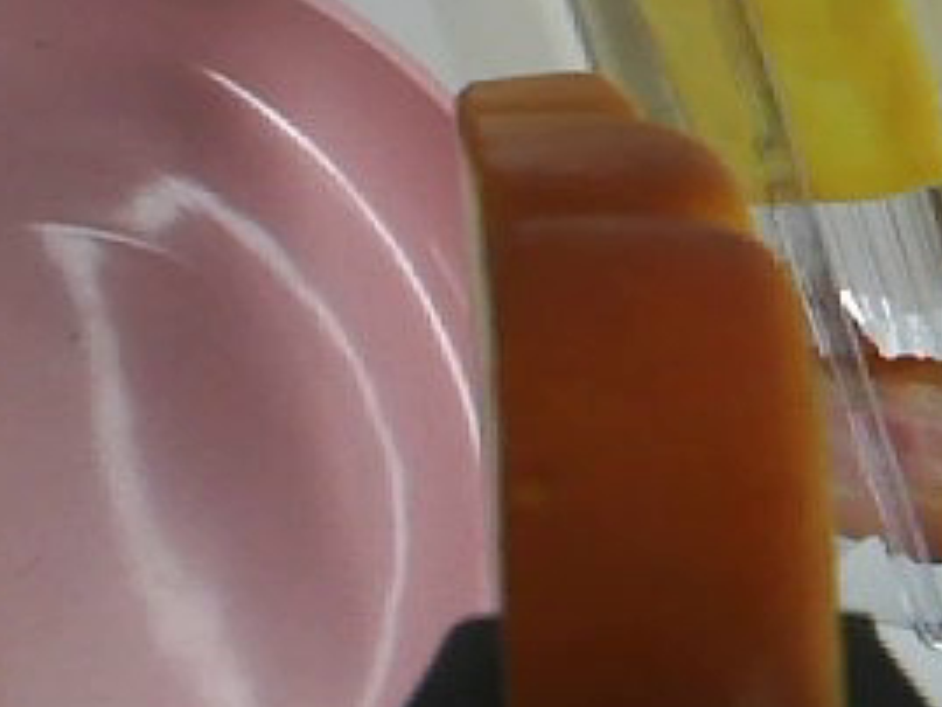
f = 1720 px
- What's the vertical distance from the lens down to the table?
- ~27.8 cm
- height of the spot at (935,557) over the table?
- ~5.8 cm
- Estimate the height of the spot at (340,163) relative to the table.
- ~1.8 cm
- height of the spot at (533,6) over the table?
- ~0.0 cm
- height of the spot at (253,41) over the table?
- ~2.5 cm
